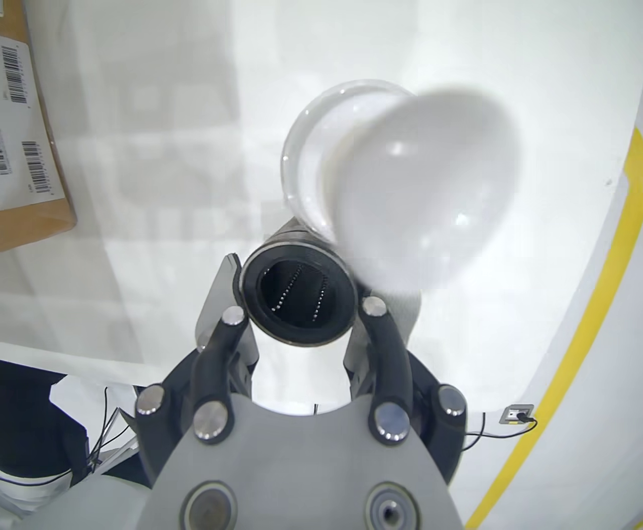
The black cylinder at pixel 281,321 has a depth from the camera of 4.1 in.
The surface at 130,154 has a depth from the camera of 6.0 in.
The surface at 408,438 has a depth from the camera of 2.2 in.
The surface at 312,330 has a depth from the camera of 4.1 in.
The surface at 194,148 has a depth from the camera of 5.8 in.
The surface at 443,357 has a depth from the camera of 7.5 in.
